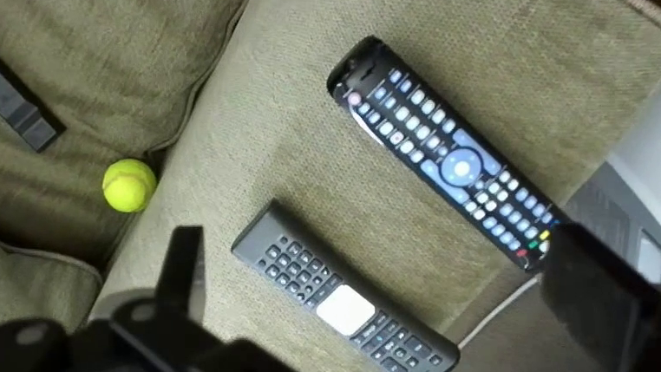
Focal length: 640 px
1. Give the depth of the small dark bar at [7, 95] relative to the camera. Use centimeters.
70.3 cm
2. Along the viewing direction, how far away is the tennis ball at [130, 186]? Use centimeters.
73.4 cm
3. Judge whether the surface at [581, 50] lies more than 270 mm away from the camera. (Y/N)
Y
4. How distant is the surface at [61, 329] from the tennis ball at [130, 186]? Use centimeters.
65.7 cm
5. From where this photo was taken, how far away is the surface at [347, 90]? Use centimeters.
41.9 cm
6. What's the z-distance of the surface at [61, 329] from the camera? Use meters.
0.106 m
